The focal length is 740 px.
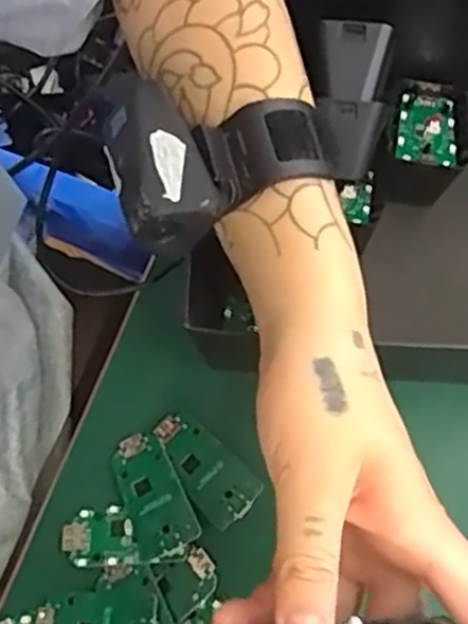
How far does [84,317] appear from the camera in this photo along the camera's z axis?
479 millimetres

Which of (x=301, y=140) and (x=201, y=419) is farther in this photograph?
(x=201, y=419)

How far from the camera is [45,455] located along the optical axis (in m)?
0.462

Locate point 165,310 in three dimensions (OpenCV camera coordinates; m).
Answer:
(-0.038, -0.001, 0.411)

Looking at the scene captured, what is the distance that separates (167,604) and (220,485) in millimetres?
63

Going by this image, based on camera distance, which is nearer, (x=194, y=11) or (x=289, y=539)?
(x=289, y=539)

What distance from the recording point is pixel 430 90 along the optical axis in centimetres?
41.8

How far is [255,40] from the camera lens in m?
0.296

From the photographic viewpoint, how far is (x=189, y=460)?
0.386 metres

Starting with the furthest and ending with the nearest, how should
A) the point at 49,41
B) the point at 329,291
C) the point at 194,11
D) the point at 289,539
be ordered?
the point at 49,41, the point at 194,11, the point at 329,291, the point at 289,539

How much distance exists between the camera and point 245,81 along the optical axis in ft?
0.961

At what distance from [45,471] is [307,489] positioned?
27.7 cm

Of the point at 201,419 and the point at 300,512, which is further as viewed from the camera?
the point at 201,419

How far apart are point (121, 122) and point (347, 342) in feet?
0.415

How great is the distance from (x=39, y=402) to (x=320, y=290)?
0.259 meters

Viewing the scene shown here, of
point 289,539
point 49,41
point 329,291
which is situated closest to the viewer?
point 289,539

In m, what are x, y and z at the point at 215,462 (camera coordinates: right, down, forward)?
(-0.010, 0.079, 0.385)

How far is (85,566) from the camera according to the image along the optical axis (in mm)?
374

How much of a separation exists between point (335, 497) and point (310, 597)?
32 mm

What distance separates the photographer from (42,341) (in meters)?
0.472

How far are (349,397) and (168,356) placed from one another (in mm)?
178

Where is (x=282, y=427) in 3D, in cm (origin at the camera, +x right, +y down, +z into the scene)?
(1.6, 3.8, 24.3)

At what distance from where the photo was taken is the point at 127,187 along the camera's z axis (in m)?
0.271
